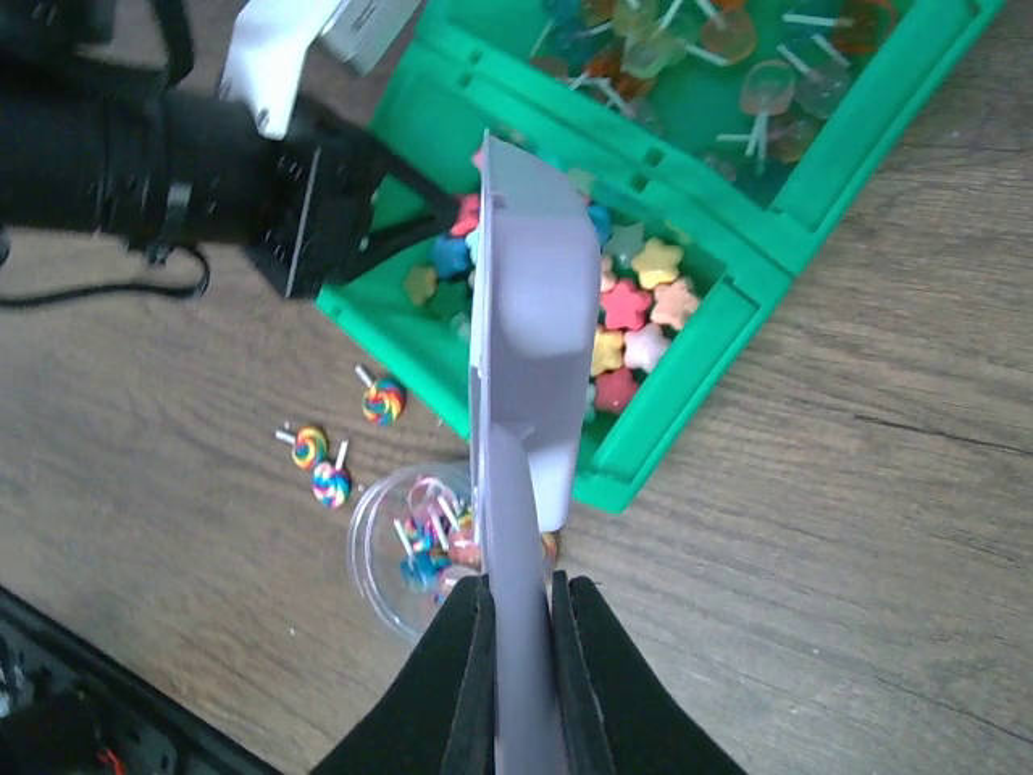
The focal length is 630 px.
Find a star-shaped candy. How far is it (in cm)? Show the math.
Position in the image: (638, 309)
Edges: (627, 280), (627, 330)
Size in the image = 330 - 280 = 50 px
True size ≈ 2.3 cm
Depth = focal length · true size / size in the image = 630 · 2.3 / 50 = 29.0 cm
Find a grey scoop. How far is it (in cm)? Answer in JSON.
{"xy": [528, 372], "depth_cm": 12.5}
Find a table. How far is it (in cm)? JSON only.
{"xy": [841, 533], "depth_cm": 26.2}
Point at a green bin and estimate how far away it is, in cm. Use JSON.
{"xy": [686, 396], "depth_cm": 25.5}
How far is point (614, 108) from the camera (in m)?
0.293
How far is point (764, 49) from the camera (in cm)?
27.0
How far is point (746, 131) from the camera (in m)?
0.273
